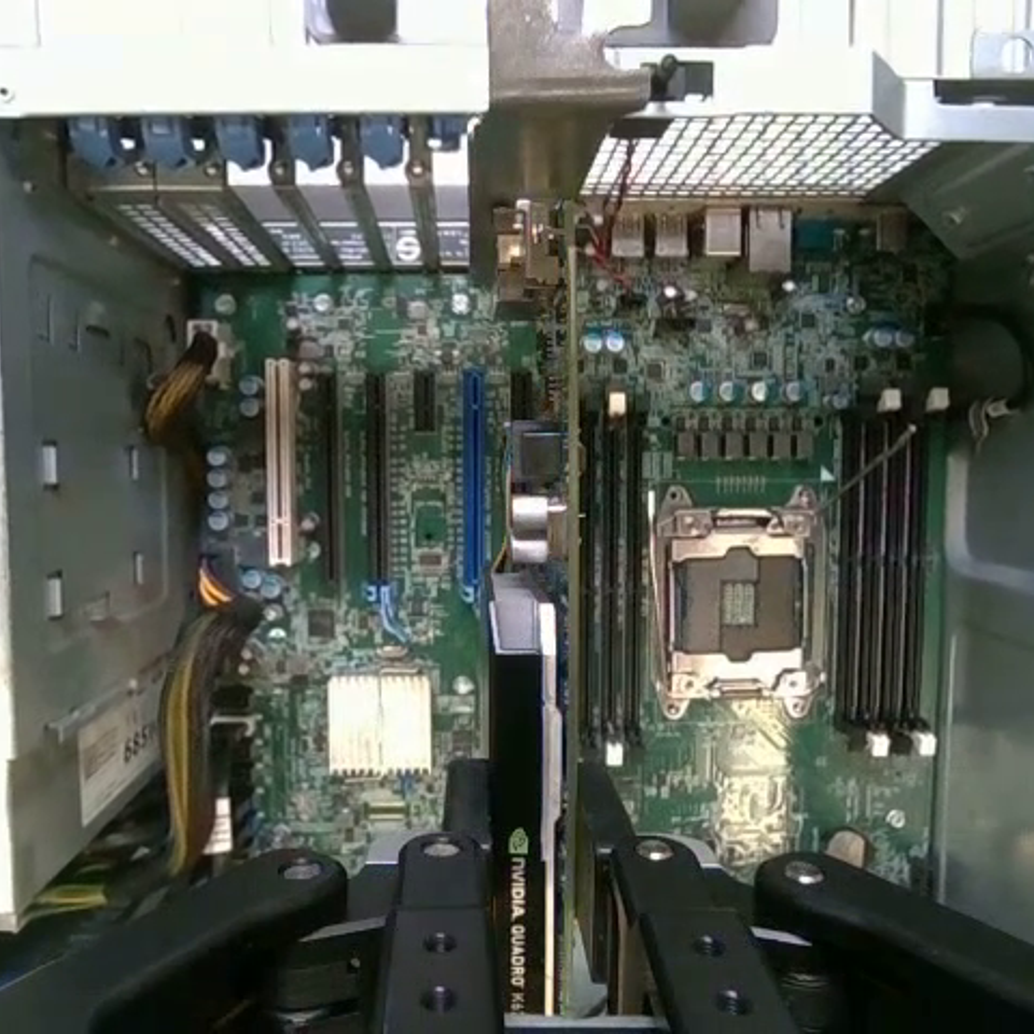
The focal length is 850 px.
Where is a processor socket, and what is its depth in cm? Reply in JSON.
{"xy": [733, 569], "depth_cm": 36.8}
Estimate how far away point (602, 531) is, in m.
0.364
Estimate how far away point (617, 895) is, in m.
0.110
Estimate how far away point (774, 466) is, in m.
0.367
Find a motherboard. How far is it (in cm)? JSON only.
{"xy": [365, 397], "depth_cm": 36.1}
